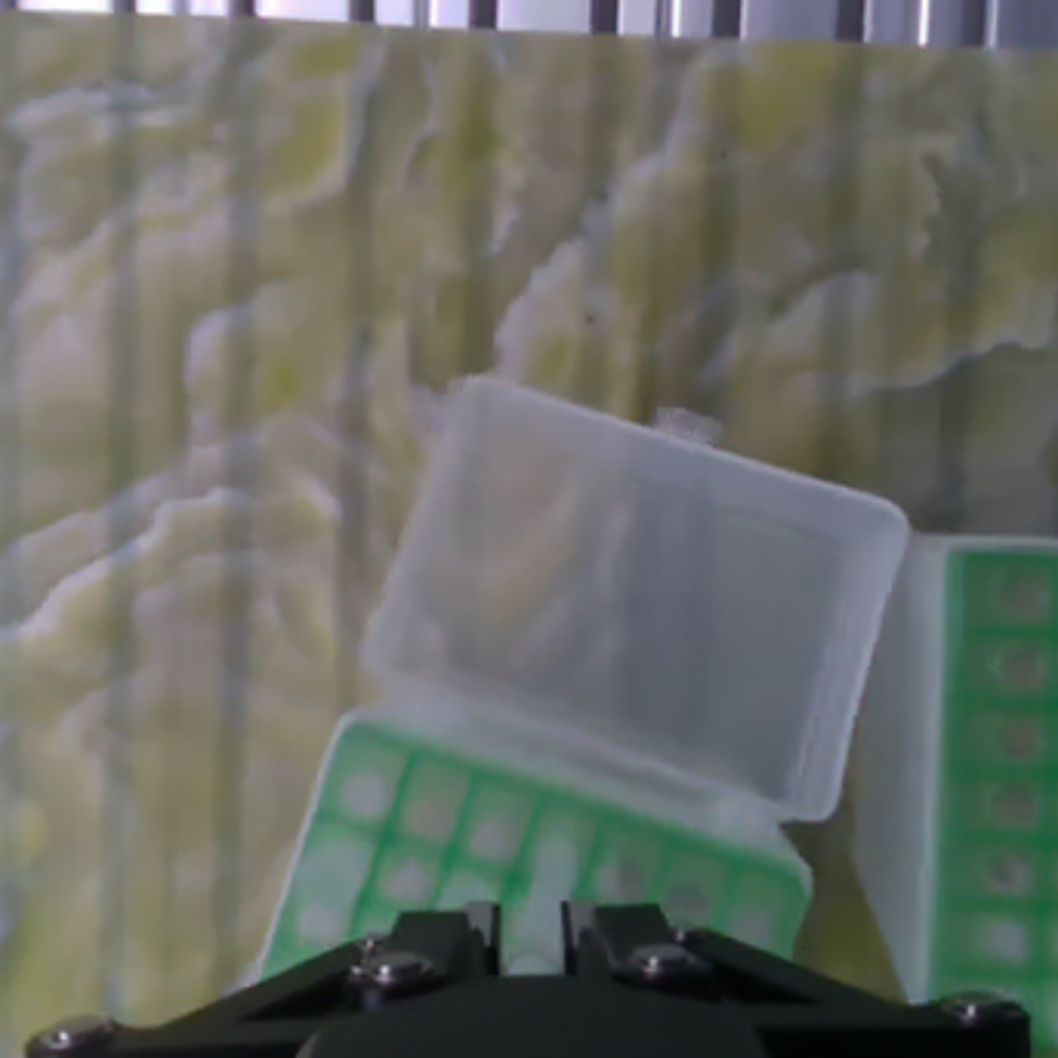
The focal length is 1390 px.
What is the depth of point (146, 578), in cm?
47.2
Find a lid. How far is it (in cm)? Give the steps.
Location: (640, 590)
Edge pixels: (591, 752), (687, 443)
Span in pixels = sqrt((687 - 591)^2 + (752 - 443)^2) = 324 px
True span ≈ 10.8 cm
Distance from the camera = focal length * true span / span in pixels = 1390 * 10.8 / 324 = 46.3 cm
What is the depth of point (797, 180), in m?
0.453
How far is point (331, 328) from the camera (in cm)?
46.3
